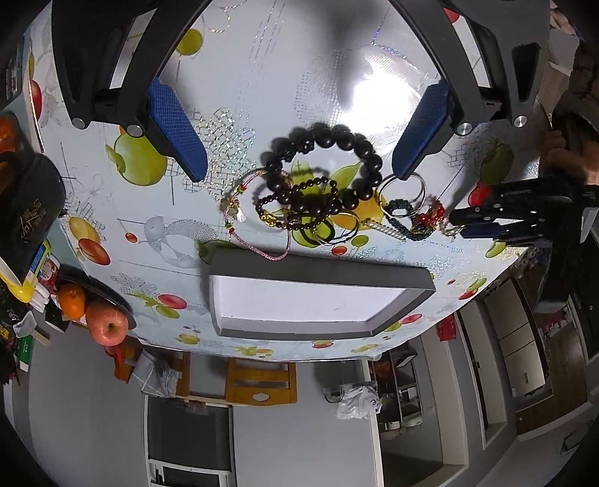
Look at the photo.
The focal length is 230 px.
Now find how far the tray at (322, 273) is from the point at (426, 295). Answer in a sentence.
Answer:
A straight line from the point at (426, 295) to the tray at (322, 273) would be 179 millimetres long.
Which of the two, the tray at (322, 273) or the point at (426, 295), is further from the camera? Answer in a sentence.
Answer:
For the tray at (322, 273) versus the point at (426, 295), the deeper object is the point at (426, 295).
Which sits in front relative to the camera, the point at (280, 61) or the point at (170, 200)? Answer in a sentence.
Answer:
When the point at (280, 61) and the point at (170, 200) are compared by distance to the camera, the closer is the point at (280, 61).
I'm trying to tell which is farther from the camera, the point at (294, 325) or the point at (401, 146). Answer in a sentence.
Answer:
Depth comparison of the point at (294, 325) and the point at (401, 146): the farther is the point at (294, 325).
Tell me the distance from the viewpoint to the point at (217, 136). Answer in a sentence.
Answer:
Along the camera's viewing axis, the point at (217, 136) is 145 millimetres out.
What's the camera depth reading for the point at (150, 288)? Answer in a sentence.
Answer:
The point at (150, 288) appears at a camera distance of 296 millimetres.
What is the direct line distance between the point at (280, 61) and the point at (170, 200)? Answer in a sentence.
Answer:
The straight-line distance between the point at (280, 61) and the point at (170, 200) is 148 millimetres.
